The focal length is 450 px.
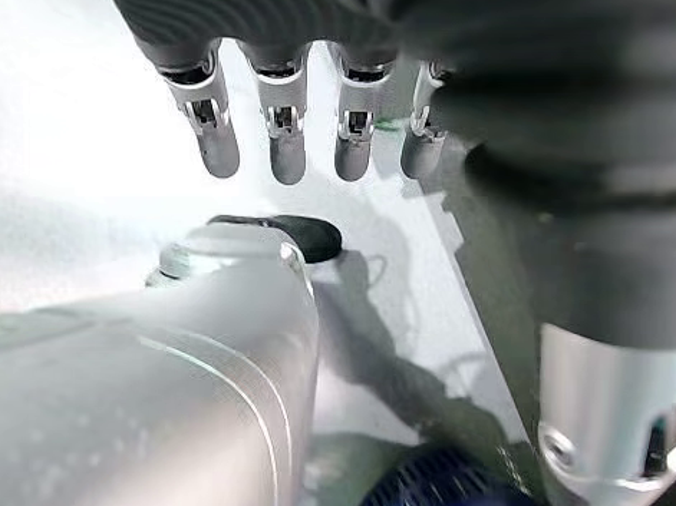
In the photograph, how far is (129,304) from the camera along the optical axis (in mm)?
133

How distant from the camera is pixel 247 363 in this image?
115 mm

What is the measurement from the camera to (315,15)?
7.5cm

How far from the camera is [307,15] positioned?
7.5 cm

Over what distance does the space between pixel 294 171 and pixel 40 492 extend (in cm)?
16.3

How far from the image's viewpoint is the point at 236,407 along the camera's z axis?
9.8 centimetres

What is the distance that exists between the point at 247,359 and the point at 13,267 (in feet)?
2.131

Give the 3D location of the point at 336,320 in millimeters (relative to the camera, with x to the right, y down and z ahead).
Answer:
(-2, 102, 670)

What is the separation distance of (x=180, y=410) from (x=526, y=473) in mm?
813

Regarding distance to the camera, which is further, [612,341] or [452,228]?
[452,228]

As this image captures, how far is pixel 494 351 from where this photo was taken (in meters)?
0.718

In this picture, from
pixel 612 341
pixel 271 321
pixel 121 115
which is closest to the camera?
pixel 612 341

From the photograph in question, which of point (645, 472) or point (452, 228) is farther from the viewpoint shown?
point (452, 228)

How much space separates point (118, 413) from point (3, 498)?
0.022 metres

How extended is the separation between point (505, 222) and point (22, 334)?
0.350 feet

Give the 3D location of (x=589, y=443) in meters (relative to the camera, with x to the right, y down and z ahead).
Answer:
(0.039, 0.030, 0.071)

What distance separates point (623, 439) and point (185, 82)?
0.434 feet

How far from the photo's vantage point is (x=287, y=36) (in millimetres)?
84

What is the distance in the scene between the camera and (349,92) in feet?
0.539

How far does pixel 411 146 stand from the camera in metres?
0.166

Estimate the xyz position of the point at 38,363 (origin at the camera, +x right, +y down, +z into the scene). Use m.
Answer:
(-0.058, 0.021, 0.084)

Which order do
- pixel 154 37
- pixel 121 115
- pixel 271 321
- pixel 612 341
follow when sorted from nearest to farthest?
1. pixel 612 341
2. pixel 154 37
3. pixel 271 321
4. pixel 121 115

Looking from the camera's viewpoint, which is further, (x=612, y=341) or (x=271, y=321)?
(x=271, y=321)
